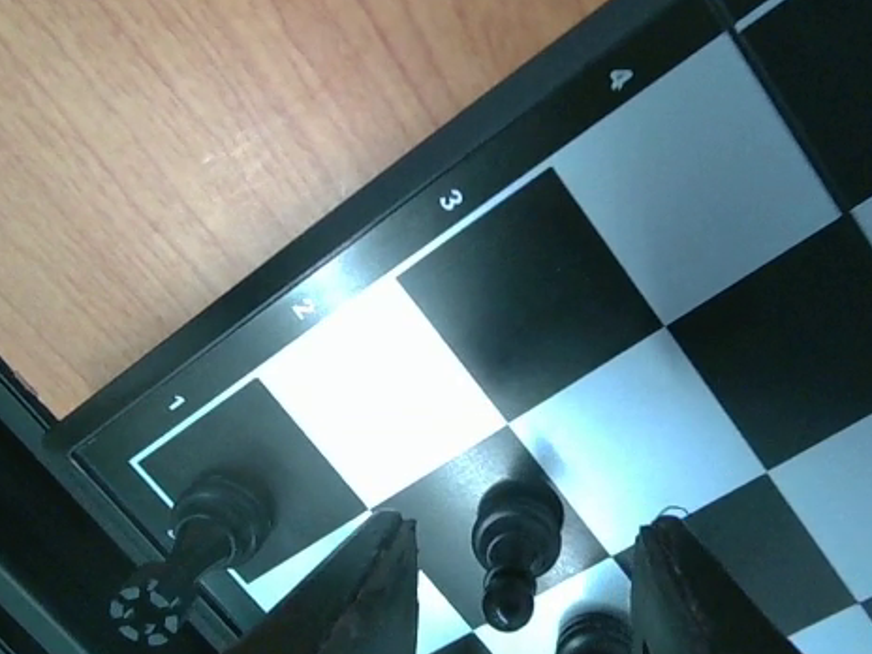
> Ignore everything else; how wide is the black pawn near [519, 515]?
1.4 centimeters
